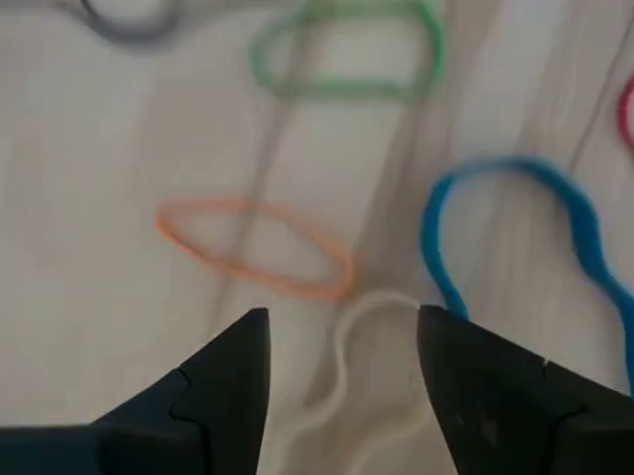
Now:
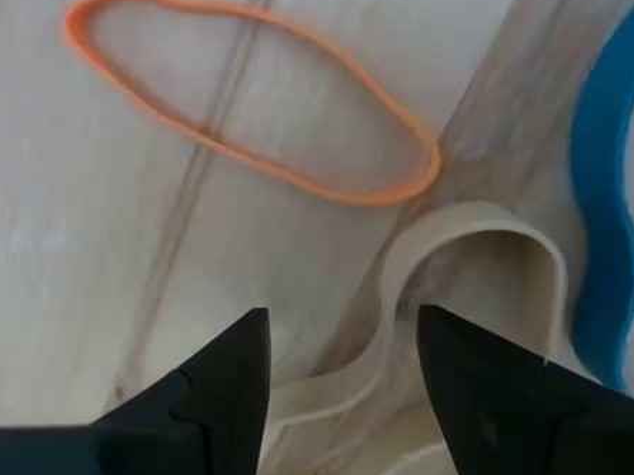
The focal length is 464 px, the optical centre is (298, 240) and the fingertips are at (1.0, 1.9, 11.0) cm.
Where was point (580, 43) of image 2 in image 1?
[414, 203]
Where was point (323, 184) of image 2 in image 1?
[293, 285]
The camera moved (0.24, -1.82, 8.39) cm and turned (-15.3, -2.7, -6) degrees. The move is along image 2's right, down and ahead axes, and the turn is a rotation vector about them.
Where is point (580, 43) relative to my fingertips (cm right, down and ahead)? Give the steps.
Match in image 1: (414, 203)
Lens distortion: small
Corrected for the turn = (414, 203) rotated by (15.3, 2.7, 6) degrees = (455, 86)
Shift in x = 455 − 580 = -125 px
Pixels from centre = 455 − 298 = 157 px
Depth = (focal length × move right − pixels from centre × move ahead) ÷ shift = (464 × 0.24 − 157 × 8.39) ÷ (-125) = (111.36 − 1317.23) ÷ (-125) = -1205.87 ÷ (-125) = 9.6 cm
Right of the camera = (x − centre x) × depth ÷ focal length = (580 − 298) × 9.6 ÷ 464 = 5.8 cm
Down from the camera = (y − centre y) × depth ÷ focal length = (43 − 240) × 9.6 ÷ 464 = -4.1 cm
Offset = (right, down, depth) − fingertips = (5.8, -4.1, 9.6) − (1.0, 1.9, 11.0) = (4.8, -6.0, -1.4) cm
Between the fingers? no
